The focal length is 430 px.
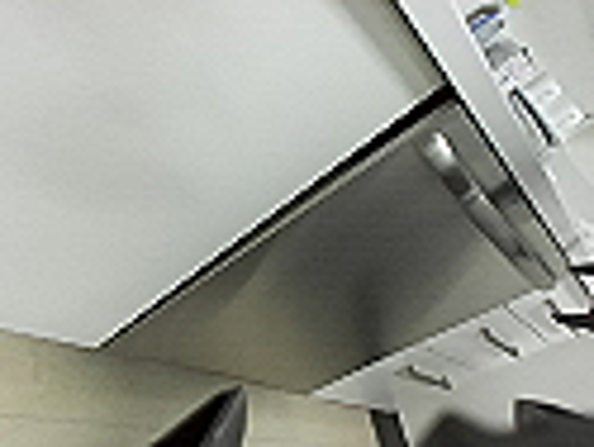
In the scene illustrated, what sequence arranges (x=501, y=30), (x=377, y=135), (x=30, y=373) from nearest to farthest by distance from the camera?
1. (x=377, y=135)
2. (x=30, y=373)
3. (x=501, y=30)

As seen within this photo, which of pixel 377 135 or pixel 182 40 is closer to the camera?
pixel 182 40

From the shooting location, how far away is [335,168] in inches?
21.78

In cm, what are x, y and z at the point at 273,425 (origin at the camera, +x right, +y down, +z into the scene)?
(-6.2, 53.6, 114.6)

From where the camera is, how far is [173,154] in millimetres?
506

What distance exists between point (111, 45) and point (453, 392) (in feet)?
4.609

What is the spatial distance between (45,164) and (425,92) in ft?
1.439

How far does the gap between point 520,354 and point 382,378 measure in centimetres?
44.2

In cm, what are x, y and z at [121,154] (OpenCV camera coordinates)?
(-20.1, -7.9, 49.9)

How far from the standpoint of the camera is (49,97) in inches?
17.41

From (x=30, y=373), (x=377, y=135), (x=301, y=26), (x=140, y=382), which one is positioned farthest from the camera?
(x=140, y=382)

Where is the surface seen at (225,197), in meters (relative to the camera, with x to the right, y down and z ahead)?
(-0.093, -0.034, 0.567)

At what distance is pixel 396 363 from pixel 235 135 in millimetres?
886

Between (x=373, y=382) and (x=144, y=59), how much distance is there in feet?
3.581

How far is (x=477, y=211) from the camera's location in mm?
615

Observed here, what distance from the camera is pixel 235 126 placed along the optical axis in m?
0.486

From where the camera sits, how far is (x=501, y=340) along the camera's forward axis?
117.2 centimetres

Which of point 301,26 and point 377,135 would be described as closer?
point 301,26

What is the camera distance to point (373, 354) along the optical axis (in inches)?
41.33

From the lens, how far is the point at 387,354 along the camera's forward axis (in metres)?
1.064

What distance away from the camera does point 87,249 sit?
0.618m

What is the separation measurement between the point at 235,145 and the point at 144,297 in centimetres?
35.4

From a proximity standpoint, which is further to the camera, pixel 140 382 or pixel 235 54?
pixel 140 382
